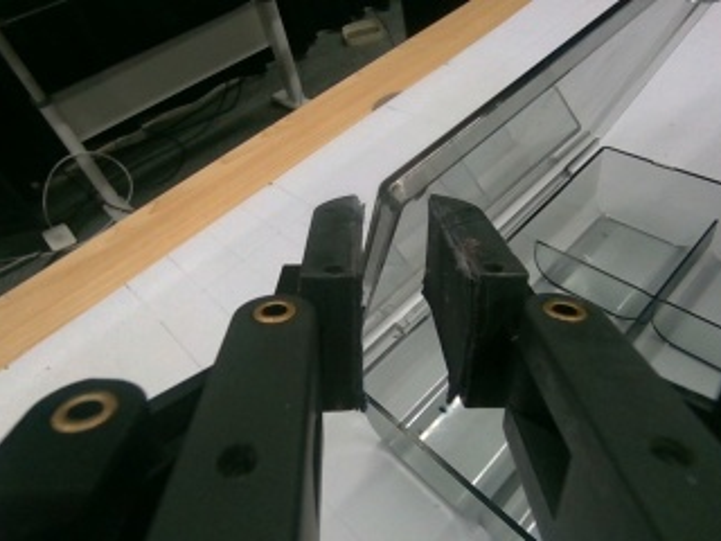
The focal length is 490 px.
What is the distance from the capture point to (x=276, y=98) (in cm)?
190.3

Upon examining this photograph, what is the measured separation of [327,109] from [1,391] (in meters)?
0.331

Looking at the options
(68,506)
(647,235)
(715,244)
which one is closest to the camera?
(68,506)

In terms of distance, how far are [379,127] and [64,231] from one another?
1.459 m

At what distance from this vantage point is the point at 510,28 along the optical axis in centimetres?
46.5

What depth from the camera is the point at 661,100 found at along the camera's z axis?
34.7 centimetres

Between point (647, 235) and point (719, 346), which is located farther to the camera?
point (647, 235)

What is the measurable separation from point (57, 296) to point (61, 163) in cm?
134.7

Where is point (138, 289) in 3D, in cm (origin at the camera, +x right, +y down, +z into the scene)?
(-14.0, 1.2, 30.9)

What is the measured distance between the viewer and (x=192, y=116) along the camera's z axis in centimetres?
193.5

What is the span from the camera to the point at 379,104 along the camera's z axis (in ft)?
1.450

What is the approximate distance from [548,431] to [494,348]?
0.016m

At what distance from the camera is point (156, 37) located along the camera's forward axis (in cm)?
149.0

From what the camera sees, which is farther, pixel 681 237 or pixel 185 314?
pixel 185 314

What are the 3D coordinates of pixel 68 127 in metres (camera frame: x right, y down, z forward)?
(-0.836, -0.411, 1.405)

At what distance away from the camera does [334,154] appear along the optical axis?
0.372m

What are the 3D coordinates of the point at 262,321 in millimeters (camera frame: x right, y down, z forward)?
(-15, 8, 75)

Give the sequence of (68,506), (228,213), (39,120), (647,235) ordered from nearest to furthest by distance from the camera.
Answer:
(68,506) → (647,235) → (228,213) → (39,120)

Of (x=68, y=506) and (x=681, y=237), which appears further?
(x=681, y=237)

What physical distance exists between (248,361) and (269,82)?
2.152 metres

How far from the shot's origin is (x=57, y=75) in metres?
1.349

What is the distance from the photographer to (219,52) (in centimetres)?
161.6
